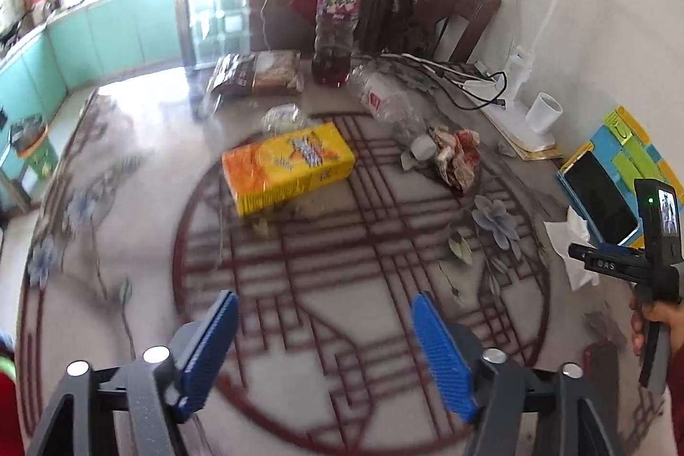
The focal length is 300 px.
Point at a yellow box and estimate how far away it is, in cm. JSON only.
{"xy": [288, 169], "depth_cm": 29.0}
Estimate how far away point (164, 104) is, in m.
0.402
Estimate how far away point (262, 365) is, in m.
0.219
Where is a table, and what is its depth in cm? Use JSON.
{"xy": [134, 196], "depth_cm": 29.9}
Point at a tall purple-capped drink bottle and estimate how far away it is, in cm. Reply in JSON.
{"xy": [338, 13], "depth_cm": 34.5}
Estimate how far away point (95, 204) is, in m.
0.285
